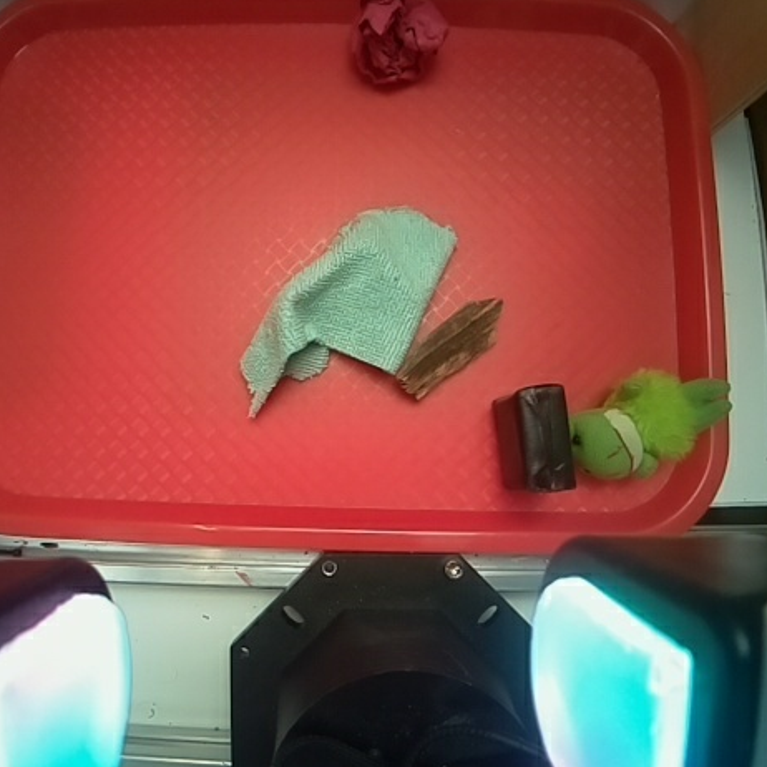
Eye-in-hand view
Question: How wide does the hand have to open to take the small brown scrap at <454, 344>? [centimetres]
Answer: Approximately 2.6 centimetres

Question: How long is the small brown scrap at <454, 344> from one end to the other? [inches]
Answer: Approximately 2.7 inches

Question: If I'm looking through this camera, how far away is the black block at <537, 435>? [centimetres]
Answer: Approximately 25.4 centimetres

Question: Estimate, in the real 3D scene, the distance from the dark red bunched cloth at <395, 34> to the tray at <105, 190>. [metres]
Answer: Approximately 0.183 metres

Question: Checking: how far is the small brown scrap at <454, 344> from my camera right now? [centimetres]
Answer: Approximately 28.6 centimetres

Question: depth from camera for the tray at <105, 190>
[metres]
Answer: Approximately 0.304 metres

